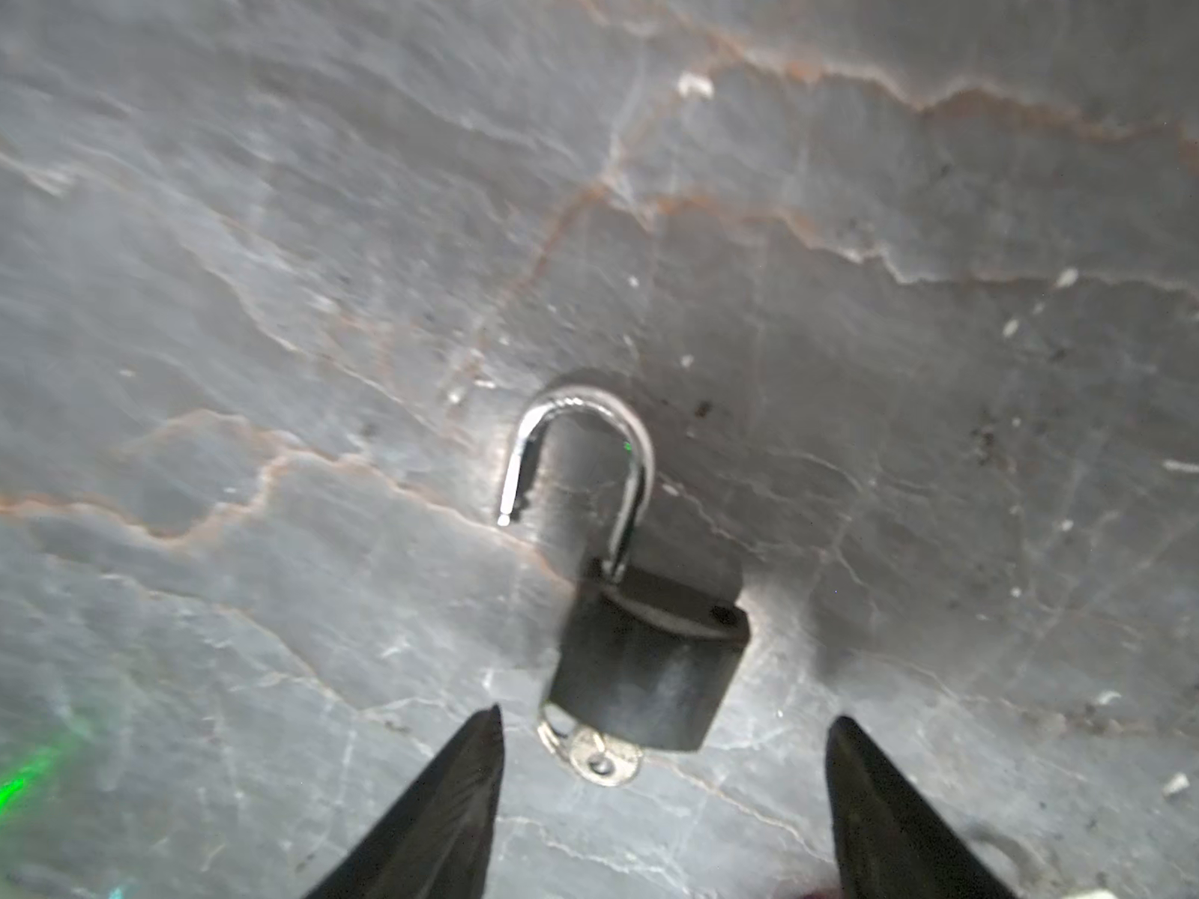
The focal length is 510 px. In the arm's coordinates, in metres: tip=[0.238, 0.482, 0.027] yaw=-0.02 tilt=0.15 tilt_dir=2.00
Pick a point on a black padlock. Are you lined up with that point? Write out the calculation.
Black padlock: at (648, 661)
Going straight down, the gripper lands at: (658, 737)
Offset right in the image: about -0.002 m
Offset up in the image: about 0.016 m
Image right, in the arm's axes = (cos(yaw), sin(yaw)) = (cos(-0.02), sin(-0.02)) = (1.000, -0.020)
Image up, in the arm's axes = (-sin(yaw), cos(yaw)) = (0.020, 1.000)
Move = offset right * image right + offset up * image up = -0.002 * (1.000, -0.020) + 0.016 * (0.020, 1.000) = (-0.002, 0.016) m
Goal = tip + move = (0.238, 0.482) + (-0.002, 0.016) = (0.236, 0.498) m
Distance to move = sqrt((-0.002)^2 + 0.016^2) = 0.016 m
Lined up (within 0.02 m)? 0.016 < 0.02, so yes
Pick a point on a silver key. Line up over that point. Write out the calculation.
Silver key: at (597, 759)
Going straight down, the gripper lands at: (658, 737)
Offset right in the image: about -0.016 m
Offset up in the image: about -0.022 m
Image right, in the arm's axes = (cos(yaw), sin(yaw)) = (cos(-0.02), sin(-0.02)) = (1.000, -0.020)
Image up, in the arm's axes = (-sin(yaw), cos(yaw)) = (0.020, 1.000)
Move = offset right * image right + offset up * image up = -0.016 * (1.000, -0.020) + (-0.022) * (0.020, 1.000) = (-0.016, -0.022) m
Goal = tip + move = (0.238, 0.482) + (-0.016, -0.022) = (0.222, 0.460) m
Distance to move = sqrt((-0.016)^2 + (-0.022)^2) = 0.027 m
Lined up before the move (within 0.02 m)? 0.027 >= 0.02, so no
